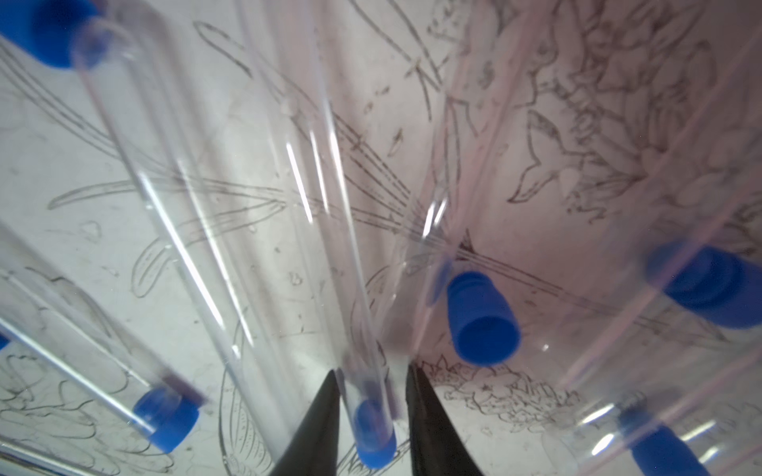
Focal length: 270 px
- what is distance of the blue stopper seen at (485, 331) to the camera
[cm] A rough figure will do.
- around 6 cm
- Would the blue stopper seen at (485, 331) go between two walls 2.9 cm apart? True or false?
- true
